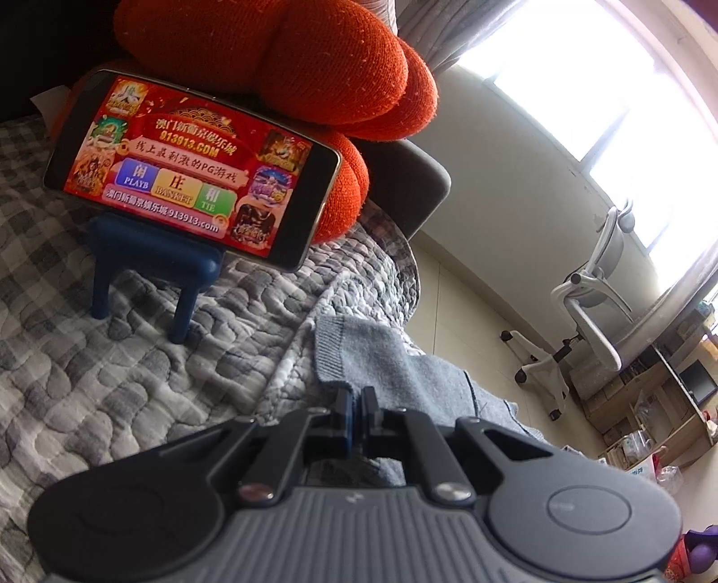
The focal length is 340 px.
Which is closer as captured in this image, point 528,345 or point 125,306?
point 125,306

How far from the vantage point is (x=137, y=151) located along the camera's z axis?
12.9 centimetres

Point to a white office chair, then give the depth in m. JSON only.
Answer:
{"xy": [595, 338], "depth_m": 1.301}

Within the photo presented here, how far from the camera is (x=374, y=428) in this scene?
9.6 centimetres

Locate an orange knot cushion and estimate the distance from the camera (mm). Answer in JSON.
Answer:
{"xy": [292, 67], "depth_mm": 179}

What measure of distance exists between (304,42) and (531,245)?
202.4 centimetres

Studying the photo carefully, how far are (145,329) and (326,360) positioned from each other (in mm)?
110

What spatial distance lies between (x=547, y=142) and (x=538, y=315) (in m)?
1.12

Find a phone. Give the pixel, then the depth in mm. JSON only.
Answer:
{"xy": [189, 171], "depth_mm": 144}

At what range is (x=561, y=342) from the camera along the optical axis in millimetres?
2015

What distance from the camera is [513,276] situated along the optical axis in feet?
6.38

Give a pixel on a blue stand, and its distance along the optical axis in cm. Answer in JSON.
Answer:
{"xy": [148, 269], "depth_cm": 14.1}

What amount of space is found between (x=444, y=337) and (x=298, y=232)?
124.4cm

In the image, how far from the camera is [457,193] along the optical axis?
5.952 ft

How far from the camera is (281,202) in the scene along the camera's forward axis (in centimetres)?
16.9

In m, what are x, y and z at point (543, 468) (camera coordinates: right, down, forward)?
(0.044, 0.035, 0.063)

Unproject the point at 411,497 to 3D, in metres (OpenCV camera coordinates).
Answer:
(0.012, 0.037, 0.060)

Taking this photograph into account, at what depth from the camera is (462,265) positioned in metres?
1.99

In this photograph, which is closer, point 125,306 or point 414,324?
point 125,306

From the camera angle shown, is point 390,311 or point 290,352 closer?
point 290,352

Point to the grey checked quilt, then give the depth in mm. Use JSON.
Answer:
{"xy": [90, 359], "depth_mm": 131}

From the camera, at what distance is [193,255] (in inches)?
5.79
